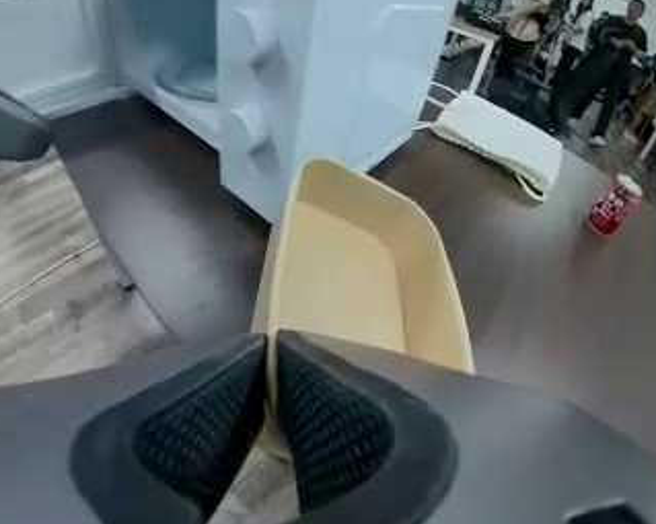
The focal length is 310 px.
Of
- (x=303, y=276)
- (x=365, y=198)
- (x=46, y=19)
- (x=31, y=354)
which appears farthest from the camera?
(x=31, y=354)

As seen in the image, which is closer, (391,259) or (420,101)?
(391,259)

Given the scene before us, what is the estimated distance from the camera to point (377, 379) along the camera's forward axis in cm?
8.7

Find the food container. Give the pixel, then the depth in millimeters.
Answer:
[373, 257], 208 millimeters

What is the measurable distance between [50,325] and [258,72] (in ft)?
4.295

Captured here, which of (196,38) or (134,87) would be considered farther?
(196,38)

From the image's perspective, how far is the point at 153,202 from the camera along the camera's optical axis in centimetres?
29.9

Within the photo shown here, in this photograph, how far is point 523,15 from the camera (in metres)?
1.742

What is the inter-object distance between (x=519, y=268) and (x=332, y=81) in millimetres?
304

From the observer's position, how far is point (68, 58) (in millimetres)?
306

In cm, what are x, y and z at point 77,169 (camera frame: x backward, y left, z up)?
(-29.8, 31.2, 10.1)

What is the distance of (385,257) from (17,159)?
223 mm

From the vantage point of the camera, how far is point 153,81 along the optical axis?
36.6 centimetres

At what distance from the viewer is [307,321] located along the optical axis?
16.5cm

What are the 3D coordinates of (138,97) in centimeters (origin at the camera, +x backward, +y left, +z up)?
(-42.2, 32.8, 27.5)

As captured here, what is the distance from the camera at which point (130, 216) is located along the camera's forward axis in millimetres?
281

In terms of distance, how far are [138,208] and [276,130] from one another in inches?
7.29

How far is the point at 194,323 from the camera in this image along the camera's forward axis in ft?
0.782
